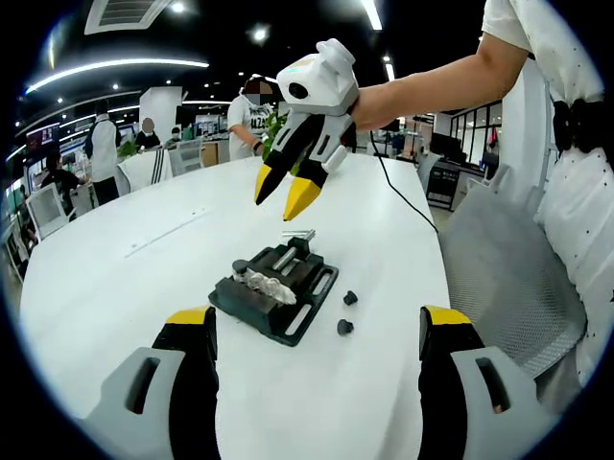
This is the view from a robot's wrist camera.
How far does the point at (429, 268) lie from the point of view of this shot? Report lengths in centimeters. Number only.
32.2
Work out how far the point at (170, 304) is from the camera's viewpoint. Report lengths in centimeters. Number only.
21.5
Which one is farther, camera-wise: the point at (162, 101) or the point at (253, 98)?
point at (162, 101)
Which has more distance from the camera: the point at (211, 180) or the point at (154, 223)?
point at (211, 180)
camera to the point at (453, 320) distance pls
Report lengths in centimeters. Number only.
7.7
